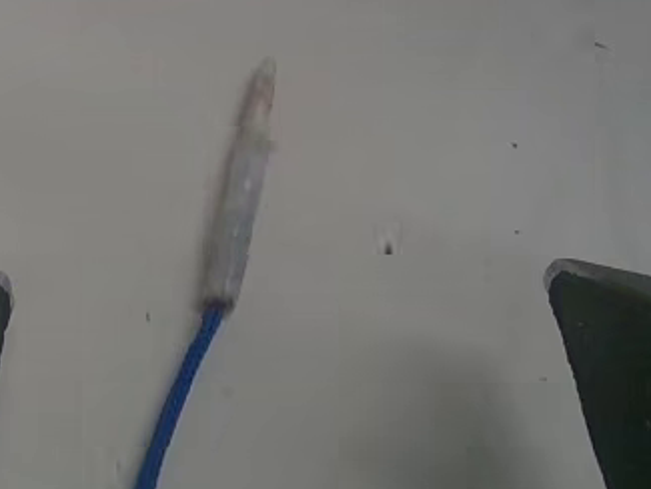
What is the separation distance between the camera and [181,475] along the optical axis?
10.3 cm

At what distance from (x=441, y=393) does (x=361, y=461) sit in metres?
0.016

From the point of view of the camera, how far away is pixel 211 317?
114 mm

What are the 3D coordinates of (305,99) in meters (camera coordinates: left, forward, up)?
(0.004, 0.140, 0.026)

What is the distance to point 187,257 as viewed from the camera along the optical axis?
12.0 cm

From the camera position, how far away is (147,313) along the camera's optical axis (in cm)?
11.3

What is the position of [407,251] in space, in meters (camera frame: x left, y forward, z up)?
(-0.012, 0.127, -0.001)

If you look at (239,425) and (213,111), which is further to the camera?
(213,111)

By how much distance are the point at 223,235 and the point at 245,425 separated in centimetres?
3.0

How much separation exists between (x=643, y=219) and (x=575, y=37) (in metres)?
0.047

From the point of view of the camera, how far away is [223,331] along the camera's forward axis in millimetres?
114

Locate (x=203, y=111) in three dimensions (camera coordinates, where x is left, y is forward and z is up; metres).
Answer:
(0.021, 0.135, 0.023)

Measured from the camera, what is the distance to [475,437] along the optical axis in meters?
0.112

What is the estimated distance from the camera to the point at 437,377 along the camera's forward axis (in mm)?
116

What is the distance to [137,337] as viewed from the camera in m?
0.111

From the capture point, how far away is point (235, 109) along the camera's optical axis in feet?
0.448

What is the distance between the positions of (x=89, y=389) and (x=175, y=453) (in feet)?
0.048

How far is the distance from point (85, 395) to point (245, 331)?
0.081 feet
